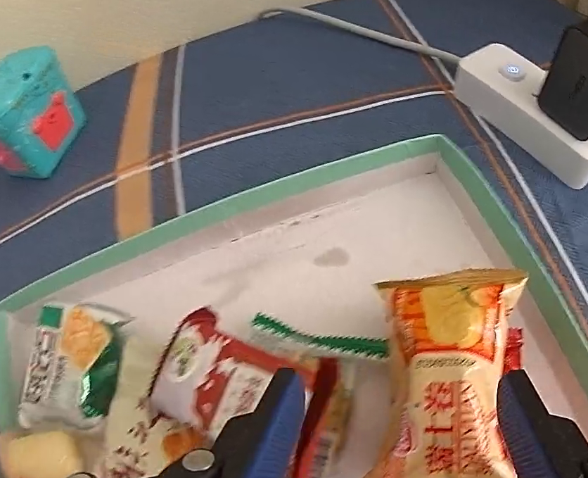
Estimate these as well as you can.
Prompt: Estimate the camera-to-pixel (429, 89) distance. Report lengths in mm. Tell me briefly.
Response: Roughly 284 mm from the viewpoint.

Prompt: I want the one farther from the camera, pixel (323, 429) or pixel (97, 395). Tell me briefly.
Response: Pixel (97, 395) is farther.

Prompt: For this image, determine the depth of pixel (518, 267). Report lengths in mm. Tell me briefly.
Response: 187 mm from the camera.

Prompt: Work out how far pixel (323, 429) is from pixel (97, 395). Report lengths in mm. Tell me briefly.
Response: approx 116 mm

